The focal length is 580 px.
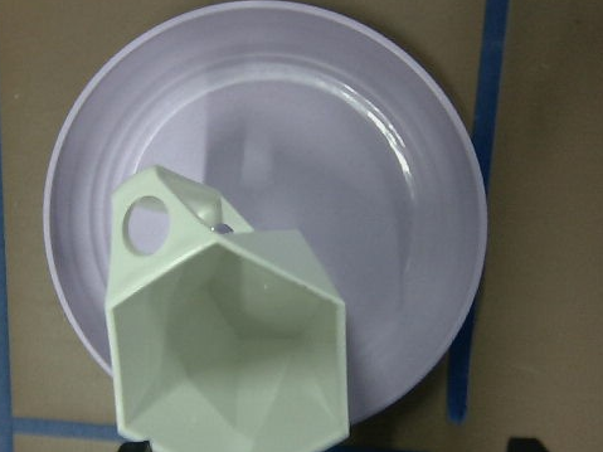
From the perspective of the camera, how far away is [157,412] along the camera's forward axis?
20.2 centimetres

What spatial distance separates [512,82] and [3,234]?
0.855 feet

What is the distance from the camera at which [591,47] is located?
26.3 cm

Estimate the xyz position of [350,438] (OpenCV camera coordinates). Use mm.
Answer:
(25, 110, 301)

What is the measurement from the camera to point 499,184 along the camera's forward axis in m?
0.275

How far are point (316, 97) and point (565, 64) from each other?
11.3cm

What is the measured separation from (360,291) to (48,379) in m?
0.173

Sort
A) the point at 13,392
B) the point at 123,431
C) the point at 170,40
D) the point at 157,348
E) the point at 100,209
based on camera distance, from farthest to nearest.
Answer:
the point at 13,392
the point at 100,209
the point at 170,40
the point at 157,348
the point at 123,431

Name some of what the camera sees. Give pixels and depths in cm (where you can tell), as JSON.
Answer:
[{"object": "plate", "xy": [385, 173], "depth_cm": 27.3}, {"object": "cup", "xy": [228, 359]}]

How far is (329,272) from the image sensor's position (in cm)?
28.2

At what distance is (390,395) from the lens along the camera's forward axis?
0.877 feet

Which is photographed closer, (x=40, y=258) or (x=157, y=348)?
(x=157, y=348)

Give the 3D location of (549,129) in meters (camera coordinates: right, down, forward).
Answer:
(0.113, -0.044, 0.269)

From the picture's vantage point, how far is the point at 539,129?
27.0 cm

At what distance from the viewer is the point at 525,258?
28.0cm

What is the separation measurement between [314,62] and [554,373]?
19.0 cm

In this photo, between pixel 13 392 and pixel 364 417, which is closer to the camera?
pixel 364 417

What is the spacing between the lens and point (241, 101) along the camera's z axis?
0.272 metres
